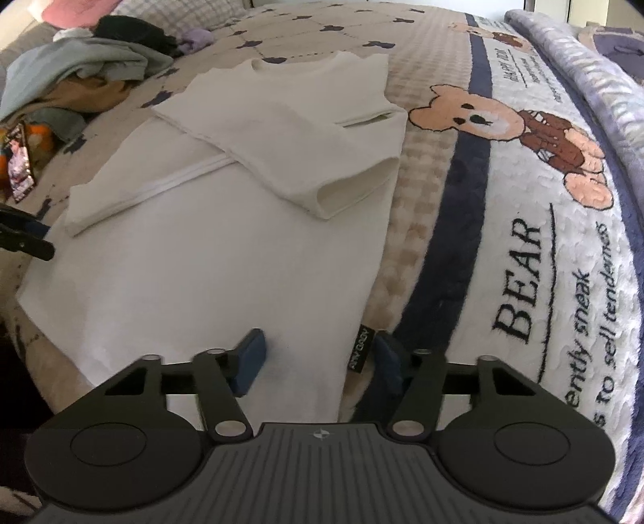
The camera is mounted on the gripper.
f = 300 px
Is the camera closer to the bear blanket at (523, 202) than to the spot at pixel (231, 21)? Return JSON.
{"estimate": true}

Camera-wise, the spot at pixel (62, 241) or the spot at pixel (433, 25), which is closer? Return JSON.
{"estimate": "spot at pixel (62, 241)"}

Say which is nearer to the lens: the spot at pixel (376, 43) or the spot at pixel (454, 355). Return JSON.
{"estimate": "spot at pixel (454, 355)"}

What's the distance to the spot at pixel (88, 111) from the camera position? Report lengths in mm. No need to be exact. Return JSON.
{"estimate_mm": 441}

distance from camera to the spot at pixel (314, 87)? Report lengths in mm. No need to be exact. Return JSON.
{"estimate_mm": 310}

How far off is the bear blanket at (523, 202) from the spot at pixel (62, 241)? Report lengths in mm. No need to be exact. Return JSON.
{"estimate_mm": 442}

